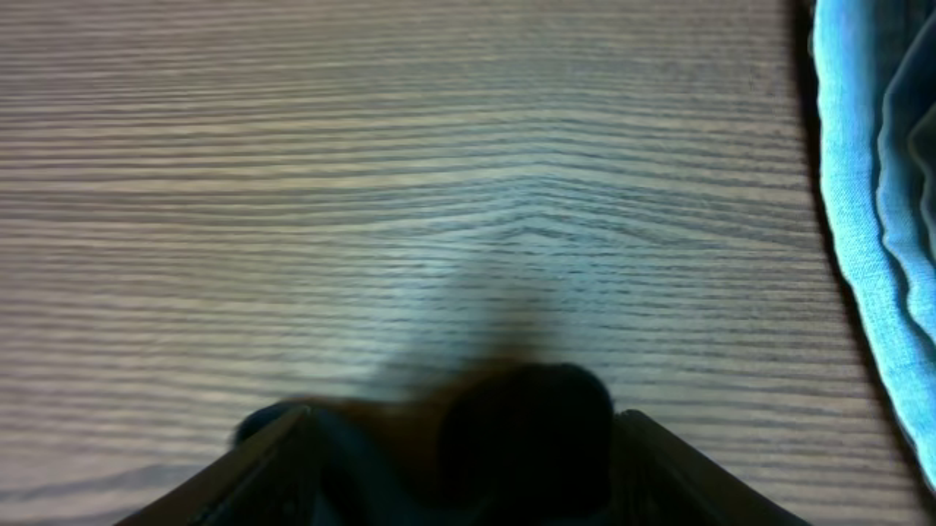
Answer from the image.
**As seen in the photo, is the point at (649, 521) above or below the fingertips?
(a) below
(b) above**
(a) below

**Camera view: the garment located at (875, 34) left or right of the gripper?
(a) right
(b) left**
(a) right

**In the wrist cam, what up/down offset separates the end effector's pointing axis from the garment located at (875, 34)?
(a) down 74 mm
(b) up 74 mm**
(b) up 74 mm

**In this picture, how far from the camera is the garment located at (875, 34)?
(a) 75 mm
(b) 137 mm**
(b) 137 mm

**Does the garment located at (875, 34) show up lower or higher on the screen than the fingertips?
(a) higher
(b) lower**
(a) higher

